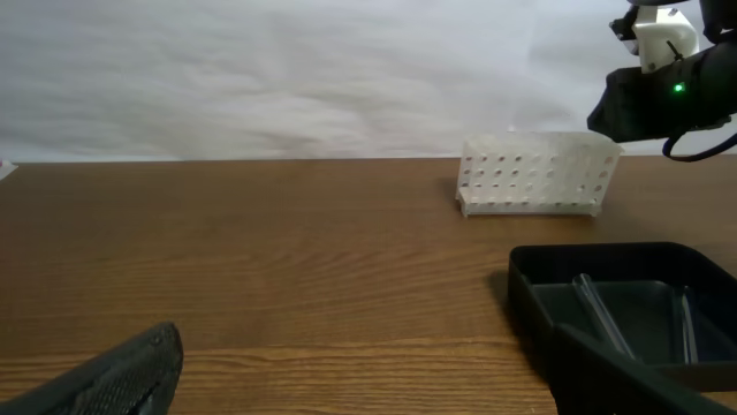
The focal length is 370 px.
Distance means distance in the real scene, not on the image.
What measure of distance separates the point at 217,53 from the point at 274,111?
0.12 m

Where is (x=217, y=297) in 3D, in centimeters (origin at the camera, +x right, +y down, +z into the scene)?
(-13.8, 8.5, 35.5)

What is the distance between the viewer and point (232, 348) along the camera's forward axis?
1.001ft

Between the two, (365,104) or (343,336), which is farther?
(365,104)

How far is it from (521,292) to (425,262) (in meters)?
0.11

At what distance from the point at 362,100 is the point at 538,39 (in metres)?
0.28

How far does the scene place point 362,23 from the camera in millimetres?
535

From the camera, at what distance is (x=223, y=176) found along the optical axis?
0.58 meters

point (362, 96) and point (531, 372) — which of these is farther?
point (362, 96)

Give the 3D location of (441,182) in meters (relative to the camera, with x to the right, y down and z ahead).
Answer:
(0.121, -0.040, 0.567)

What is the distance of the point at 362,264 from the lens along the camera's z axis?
1.309 ft

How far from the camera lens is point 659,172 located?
1.984ft

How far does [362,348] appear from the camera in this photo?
30.6 centimetres

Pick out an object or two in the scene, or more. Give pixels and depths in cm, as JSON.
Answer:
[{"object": "tray", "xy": [609, 264], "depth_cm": 35.9}, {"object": "rack", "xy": [536, 174], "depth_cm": 45.8}]

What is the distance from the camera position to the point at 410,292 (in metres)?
0.36

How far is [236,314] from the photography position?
338 millimetres

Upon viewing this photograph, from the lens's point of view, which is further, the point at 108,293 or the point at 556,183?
the point at 556,183

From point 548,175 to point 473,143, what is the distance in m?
0.10
